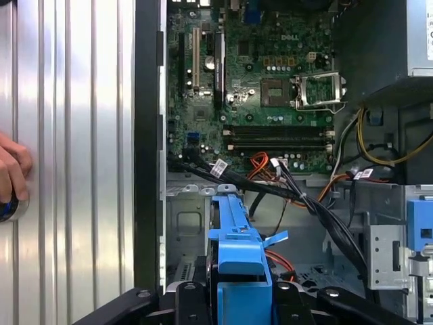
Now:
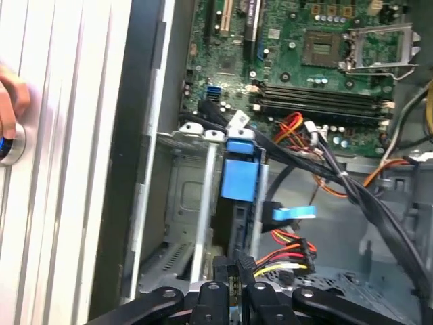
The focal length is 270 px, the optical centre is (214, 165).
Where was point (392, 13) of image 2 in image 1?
[324, 60]
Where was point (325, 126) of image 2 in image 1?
[286, 155]
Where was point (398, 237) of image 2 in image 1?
[346, 239]
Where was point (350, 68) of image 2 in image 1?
[298, 105]
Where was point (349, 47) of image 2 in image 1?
[296, 89]
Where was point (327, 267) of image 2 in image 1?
[302, 263]
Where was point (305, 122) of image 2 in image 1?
[270, 159]
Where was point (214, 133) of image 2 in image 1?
[207, 190]
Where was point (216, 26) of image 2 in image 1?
[189, 82]
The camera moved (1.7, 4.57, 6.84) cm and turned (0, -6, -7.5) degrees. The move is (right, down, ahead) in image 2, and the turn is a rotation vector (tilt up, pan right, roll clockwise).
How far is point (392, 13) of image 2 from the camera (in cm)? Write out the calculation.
Match in image 1: (324, 60)
Lens distortion: small
Without the rotation = (324, 60) rotated by (0, 6, 7.5) degrees = (372, 72)
Disparity in y = 72 - 13 = 59 px
Pixels from centre = 72 - 165 = -93 px
Depth = (focal length · move down - pixels from centre · move ahead) / disparity = (270 · 4.57 - (-93) · 6.84) / 59 = (1233.9 - (-636.12)) / 59 = 1870.02 / 59 = 31.7 cm
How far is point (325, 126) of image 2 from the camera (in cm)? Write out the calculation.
Match in image 1: (286, 155)
Lens distortion: small
Without the rotation = (286, 155) rotated by (0, 6, 7.5) degrees = (318, 166)
Disparity in y = 166 - 126 = 40 px
Pixels from centre = 166 - 165 = 1 px
Depth = (focal length · move down - pixels from centre · move ahead) / disparity = (270 · 4.57 - 1 · 6.84) / 40 = (1233.9 - 6.84) / 40 = 1227.06 / 40 = 30.7 cm
